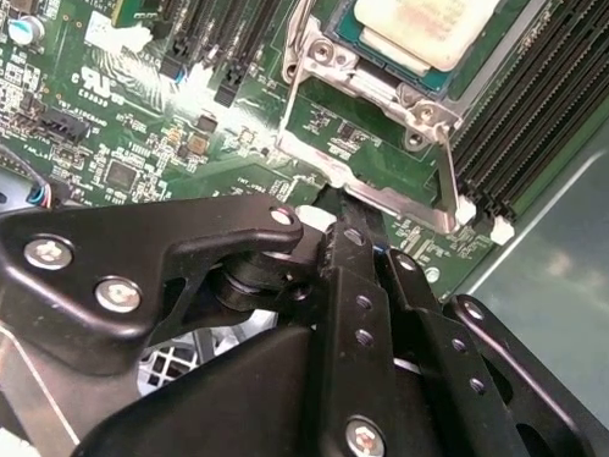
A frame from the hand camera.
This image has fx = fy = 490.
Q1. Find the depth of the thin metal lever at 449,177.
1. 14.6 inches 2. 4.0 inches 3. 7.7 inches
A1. 3

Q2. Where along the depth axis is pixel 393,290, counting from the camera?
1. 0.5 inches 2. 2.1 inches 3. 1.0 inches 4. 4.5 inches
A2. 4

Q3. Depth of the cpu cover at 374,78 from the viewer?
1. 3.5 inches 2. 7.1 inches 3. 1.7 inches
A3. 2

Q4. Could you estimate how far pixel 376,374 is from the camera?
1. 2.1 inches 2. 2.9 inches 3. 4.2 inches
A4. 2

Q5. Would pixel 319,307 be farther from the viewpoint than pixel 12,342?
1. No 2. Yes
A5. 2

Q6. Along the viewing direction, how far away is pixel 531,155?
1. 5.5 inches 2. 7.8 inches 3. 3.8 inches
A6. 2

